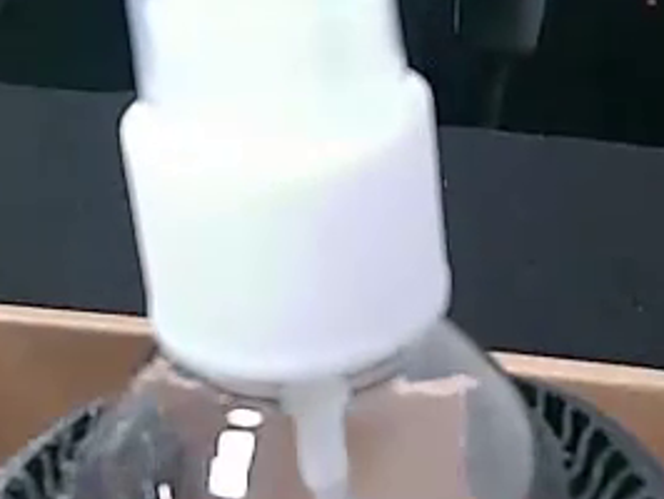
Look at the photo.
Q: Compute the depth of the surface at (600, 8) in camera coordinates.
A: 1688 millimetres
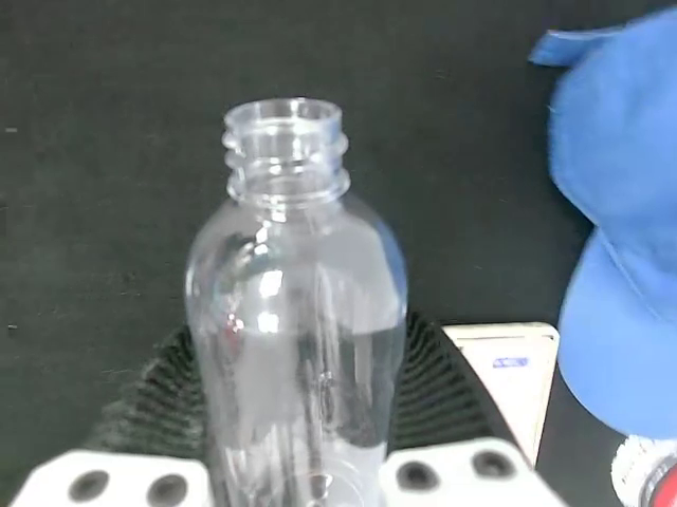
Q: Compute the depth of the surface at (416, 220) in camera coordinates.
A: 238 millimetres
